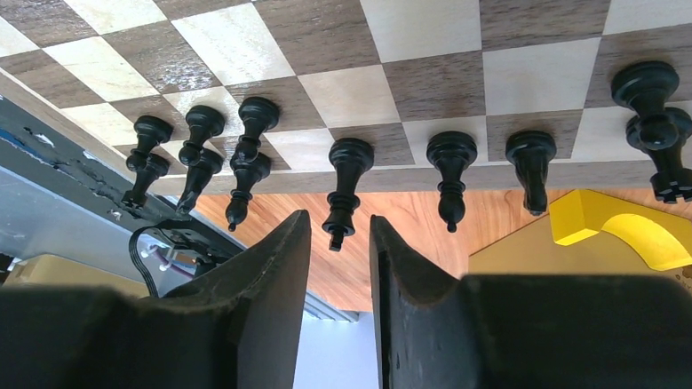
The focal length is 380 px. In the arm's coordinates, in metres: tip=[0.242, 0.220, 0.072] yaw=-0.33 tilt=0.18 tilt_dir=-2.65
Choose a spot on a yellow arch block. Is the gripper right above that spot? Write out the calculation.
Yellow arch block: pixel (588, 211)
Going straight down, the gripper lands at: (338, 219)
Gap right in the image ≈ 0.126 m
Gap up in the image ≈ -0.047 m (measured parallel to the ground, though from here the point appears above the landing spot)
Image right, in the arm's axes = (cos(yaw), sin(yaw)) = (cos(-0.33), sin(-0.33)) = (0.946, -0.324)
Image up, in the arm's axes = (-sin(yaw), cos(yaw)) = (0.324, 0.946)
Move = gap right × image right + gap up × image up = 0.126 × (0.946, -0.324) + (-0.047) × (0.324, 0.946) = (0.104, -0.085) m
New position = tip + move = (0.242, 0.220) + (0.104, -0.085) = (0.346, 0.135) m
Distance to move = √(0.104² + (-0.085)²) = 0.134 m
Lined up (within 0.02 m)? 0.134 ≥ 0.02, so no
